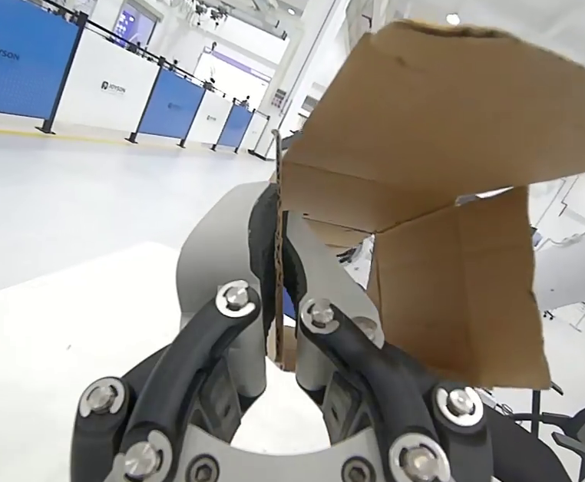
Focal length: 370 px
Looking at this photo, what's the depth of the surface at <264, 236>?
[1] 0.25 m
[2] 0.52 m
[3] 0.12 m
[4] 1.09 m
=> 3
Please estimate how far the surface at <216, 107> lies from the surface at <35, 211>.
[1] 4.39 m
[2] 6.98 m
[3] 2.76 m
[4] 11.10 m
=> 1
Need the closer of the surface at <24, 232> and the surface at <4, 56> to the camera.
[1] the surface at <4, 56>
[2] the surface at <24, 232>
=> 2
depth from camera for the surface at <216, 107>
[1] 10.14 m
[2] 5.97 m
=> 2
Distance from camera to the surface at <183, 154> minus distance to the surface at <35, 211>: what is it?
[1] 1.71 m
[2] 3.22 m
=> 2
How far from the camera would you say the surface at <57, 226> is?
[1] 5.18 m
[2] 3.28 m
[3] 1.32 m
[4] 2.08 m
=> 4
